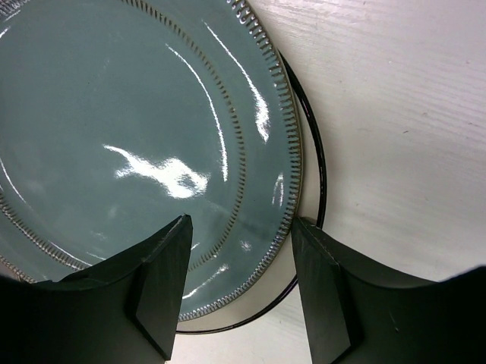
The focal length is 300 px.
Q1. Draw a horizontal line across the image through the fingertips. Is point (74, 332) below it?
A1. Yes.

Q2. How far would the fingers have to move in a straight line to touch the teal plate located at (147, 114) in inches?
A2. 3.0 in, roughly.

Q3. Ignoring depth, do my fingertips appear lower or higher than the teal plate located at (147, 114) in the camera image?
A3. In the camera image, the fingertips appear lower than the teal plate located at (147, 114).

